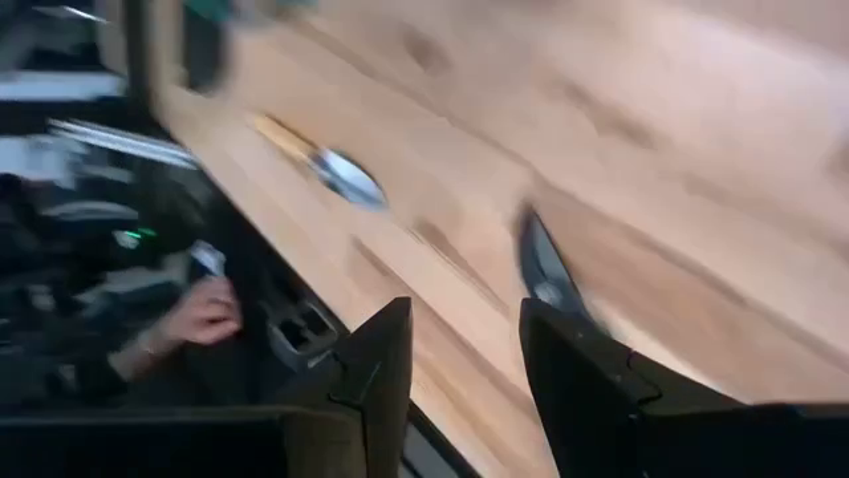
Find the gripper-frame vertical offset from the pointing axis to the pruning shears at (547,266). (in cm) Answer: Move 4.5 centimetres down.
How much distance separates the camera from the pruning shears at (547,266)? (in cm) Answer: That's 24.6 centimetres.
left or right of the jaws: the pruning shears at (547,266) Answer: My answer: right.
